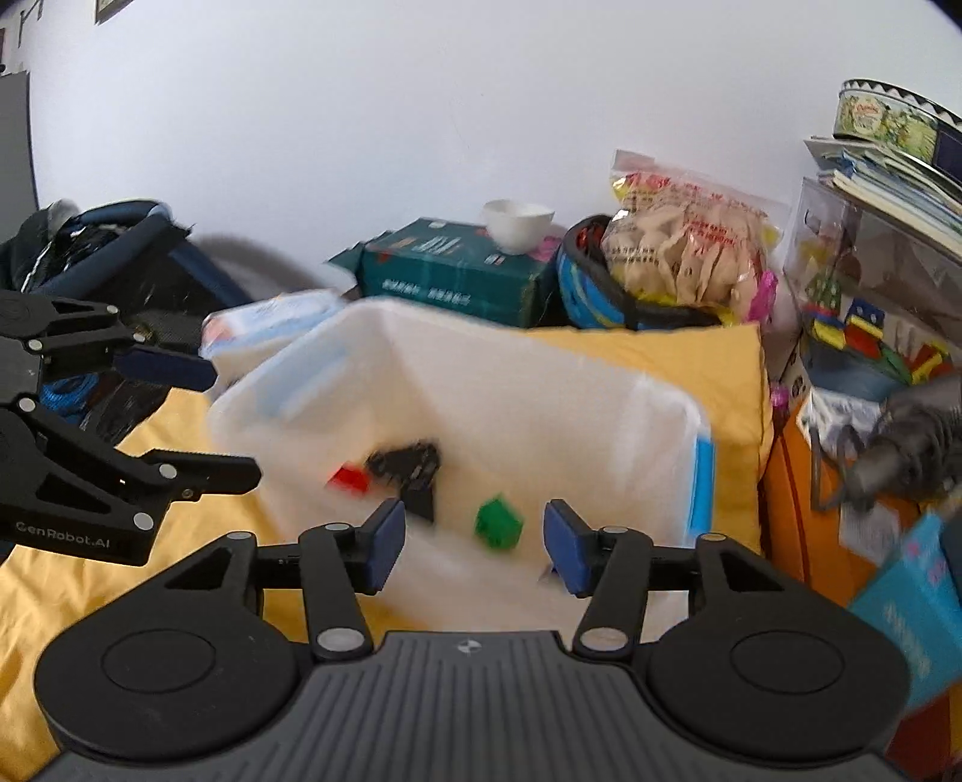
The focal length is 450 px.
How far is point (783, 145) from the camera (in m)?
0.453
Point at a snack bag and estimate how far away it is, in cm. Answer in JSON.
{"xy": [680, 247], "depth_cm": 45.4}
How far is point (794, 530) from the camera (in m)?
0.302
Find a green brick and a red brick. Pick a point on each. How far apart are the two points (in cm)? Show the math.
Green brick: at (498, 522), depth: about 31.8 cm
Red brick: at (350, 480), depth: about 34.4 cm
Difference in the image plane: about 11.8 cm
Depth difference = 34.4 - 31.8 = 2.6 cm
Distance = sqrt(difference in the image plane^2 + depth difference^2) = sqrt(11.8^2 + 2.6^2) = 12.1 cm
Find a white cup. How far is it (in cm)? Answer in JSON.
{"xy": [517, 223], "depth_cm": 54.0}
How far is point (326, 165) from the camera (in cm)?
70.5
